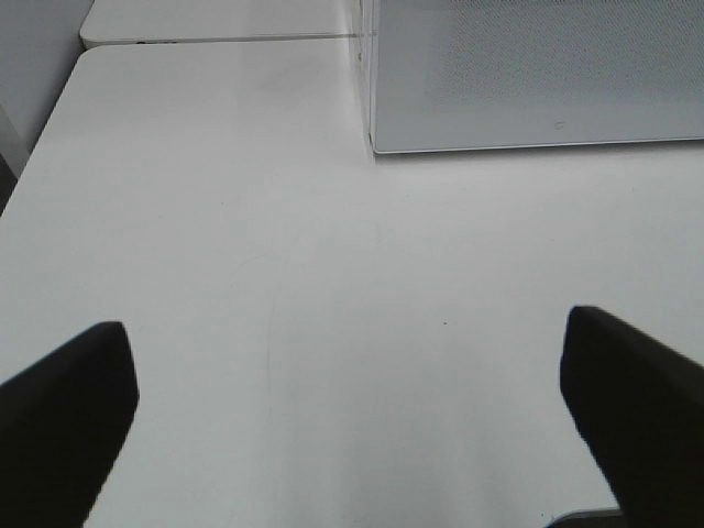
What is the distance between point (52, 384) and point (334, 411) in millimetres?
299

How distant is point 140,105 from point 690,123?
577 mm

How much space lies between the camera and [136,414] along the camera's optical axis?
37.5 centimetres

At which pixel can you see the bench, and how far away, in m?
[221, 220], 0.498 m

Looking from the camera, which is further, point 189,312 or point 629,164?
point 629,164

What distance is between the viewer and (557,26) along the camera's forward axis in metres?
0.45

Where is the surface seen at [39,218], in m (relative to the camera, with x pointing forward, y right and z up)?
(0.506, -0.287, 0.020)

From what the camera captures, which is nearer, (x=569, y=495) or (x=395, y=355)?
(x=569, y=495)

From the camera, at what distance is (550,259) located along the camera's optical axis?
458 mm

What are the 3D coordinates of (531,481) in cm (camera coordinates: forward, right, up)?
(34.1, 11.3, -15.0)

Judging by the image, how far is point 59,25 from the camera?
68.5 centimetres

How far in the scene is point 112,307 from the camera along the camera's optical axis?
436 millimetres

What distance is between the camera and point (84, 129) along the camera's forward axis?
0.59 meters

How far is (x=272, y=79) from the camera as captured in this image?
65.3cm

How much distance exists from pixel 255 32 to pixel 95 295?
1.443ft

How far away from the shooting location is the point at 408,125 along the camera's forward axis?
513mm

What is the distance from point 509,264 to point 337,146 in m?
0.22
